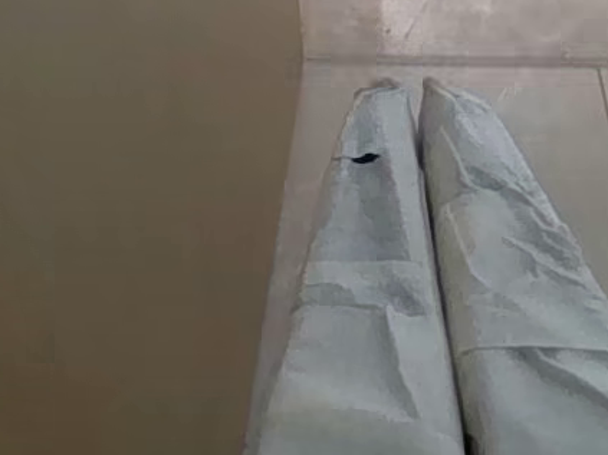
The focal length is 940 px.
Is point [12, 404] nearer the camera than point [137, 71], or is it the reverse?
point [12, 404]
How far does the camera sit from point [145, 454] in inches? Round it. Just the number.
21
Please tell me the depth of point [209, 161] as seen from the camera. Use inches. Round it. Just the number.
27
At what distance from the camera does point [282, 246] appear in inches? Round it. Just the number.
41
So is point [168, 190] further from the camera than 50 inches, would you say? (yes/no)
no
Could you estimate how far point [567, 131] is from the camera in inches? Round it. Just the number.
46
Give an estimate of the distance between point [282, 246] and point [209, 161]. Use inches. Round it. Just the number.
15
